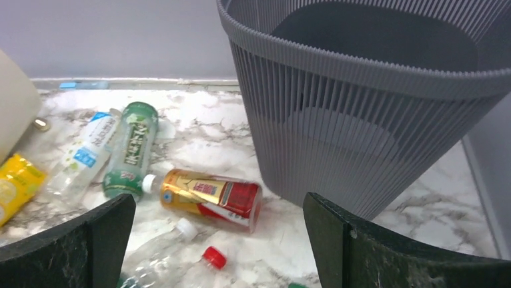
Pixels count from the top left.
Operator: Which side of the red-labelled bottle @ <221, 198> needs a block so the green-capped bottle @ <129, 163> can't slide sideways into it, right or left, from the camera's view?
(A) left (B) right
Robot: (A)
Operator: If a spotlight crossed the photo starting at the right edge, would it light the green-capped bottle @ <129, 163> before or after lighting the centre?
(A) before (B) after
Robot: (B)
